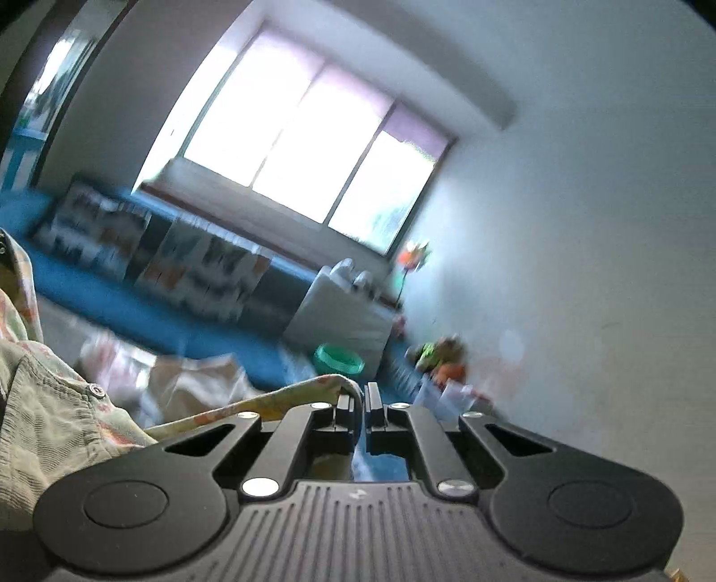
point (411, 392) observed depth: 1.74 metres
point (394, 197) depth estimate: 2.91 metres
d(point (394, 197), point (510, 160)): 1.16 metres
